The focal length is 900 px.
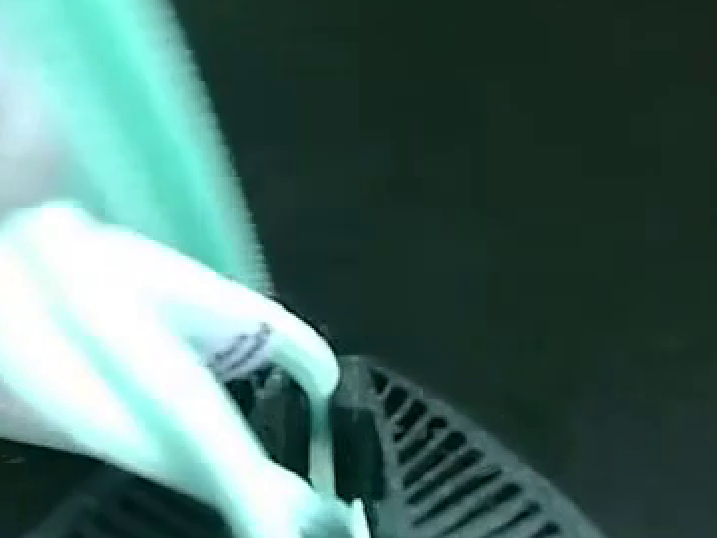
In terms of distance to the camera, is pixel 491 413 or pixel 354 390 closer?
pixel 354 390

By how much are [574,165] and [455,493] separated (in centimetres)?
18.8

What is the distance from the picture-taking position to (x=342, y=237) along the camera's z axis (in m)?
0.264

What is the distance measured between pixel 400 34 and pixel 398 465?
0.219m

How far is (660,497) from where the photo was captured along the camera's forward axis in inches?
8.87

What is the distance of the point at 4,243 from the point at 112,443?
0.025m

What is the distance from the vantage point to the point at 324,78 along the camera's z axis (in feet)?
0.961

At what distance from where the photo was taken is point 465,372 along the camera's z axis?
0.243 m

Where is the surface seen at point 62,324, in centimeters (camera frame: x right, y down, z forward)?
(-3.3, 0.6, 10.1)

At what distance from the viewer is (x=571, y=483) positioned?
0.745 feet

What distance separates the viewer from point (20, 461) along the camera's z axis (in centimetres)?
23.2

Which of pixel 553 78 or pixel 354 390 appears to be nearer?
pixel 354 390

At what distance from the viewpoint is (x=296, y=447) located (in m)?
0.122

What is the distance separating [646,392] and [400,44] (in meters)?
0.137

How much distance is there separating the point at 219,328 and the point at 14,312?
0.080ft

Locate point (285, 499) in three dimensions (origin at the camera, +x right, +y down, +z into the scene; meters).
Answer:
(-0.009, 0.027, 0.107)

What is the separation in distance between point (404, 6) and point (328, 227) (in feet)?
0.299

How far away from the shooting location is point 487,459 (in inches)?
4.23

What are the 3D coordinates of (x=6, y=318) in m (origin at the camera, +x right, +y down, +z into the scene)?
(-0.039, 0.005, 0.100)

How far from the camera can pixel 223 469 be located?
101 mm
